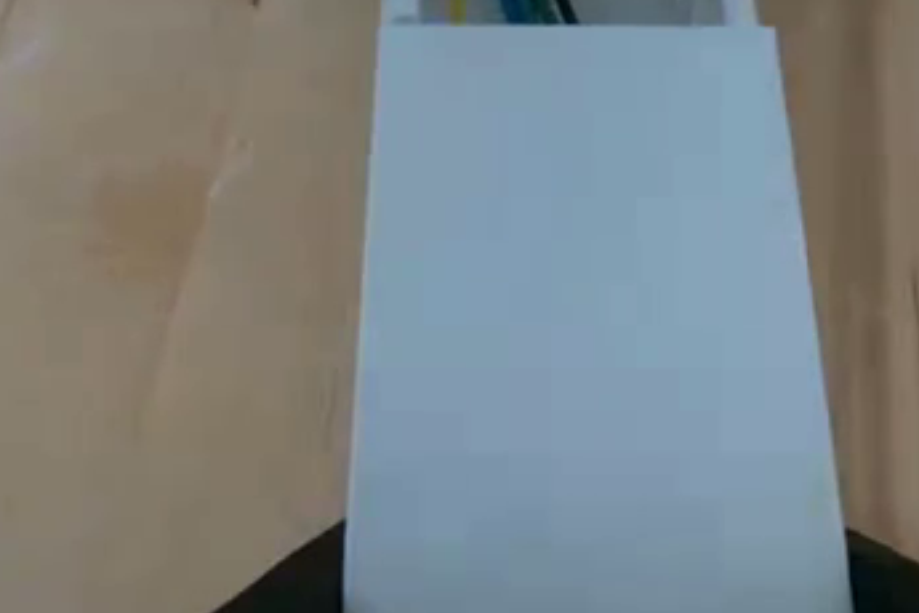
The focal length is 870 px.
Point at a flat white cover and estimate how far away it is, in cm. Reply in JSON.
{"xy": [587, 449], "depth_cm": 8.5}
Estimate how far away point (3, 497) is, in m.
0.124
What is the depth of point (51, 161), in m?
0.143
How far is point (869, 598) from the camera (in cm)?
8.5
